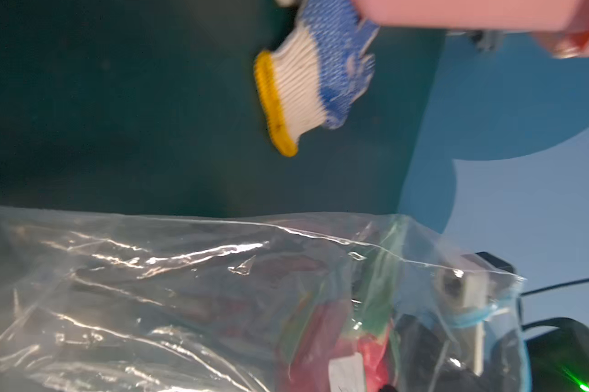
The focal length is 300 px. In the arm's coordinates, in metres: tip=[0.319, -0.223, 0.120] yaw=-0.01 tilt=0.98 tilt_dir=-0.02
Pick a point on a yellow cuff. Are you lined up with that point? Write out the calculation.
Yellow cuff: at (273, 102)
Going straight down, the gripper lands at: (98, 268)
Gap right in the image ≈ 0.126 m
Gap up in the image ≈ 0.058 m
Image right, in the arm's axes = (cos(yaw), sin(yaw)) = (cos(-0.01), sin(-0.01)) = (1.000, -0.010)
Image up, in the arm's axes = (-sin(yaw), cos(yaw)) = (0.010, 1.000)
Move = gap right × image right + gap up × image up = 0.126 × (1.000, -0.010) + 0.058 × (0.010, 1.000) = (0.127, 0.057) m
Goal = tip + move = (0.319, -0.223) + (0.127, 0.057) = (0.446, -0.166) m
Length of the move = √(0.127² + 0.057²) = 0.139 m
Lined up (within 0.02 m)? 0.139 ≥ 0.02, so no
